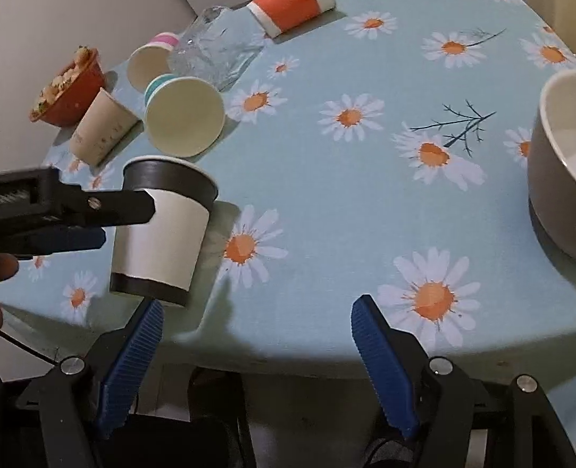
Prompt: distance from camera to the surface at (x=407, y=406)?
A) 7 cm B) 5 cm
Response: A

Prompt: Does the surface at (x=512, y=331) appear closer to the camera than the surface at (x=241, y=323) in this picture?
A) No B) Yes
Response: B

Prompt: How far back is the surface at (x=289, y=48) relative to the surface at (x=350, y=368), as seen by the camera?
A) 7 cm B) 3 cm C) 15 cm D) 32 cm
Response: C

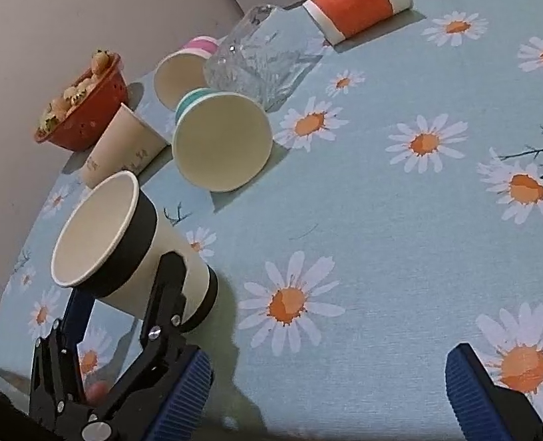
Prompt: distance from camera to the surface at (x=233, y=352)?
A) 70 cm B) 40 cm C) 23 cm D) 13 cm
Response: C

Prompt: Does the surface at (x=527, y=298) appear closer to the camera than the surface at (x=90, y=77) in this picture?
A) Yes B) No
Response: A

Prompt: How far back is the surface at (x=18, y=249) relative to the surface at (x=539, y=280), as seen by the camera?
A) 19 cm B) 11 cm C) 60 cm D) 34 cm
Response: C

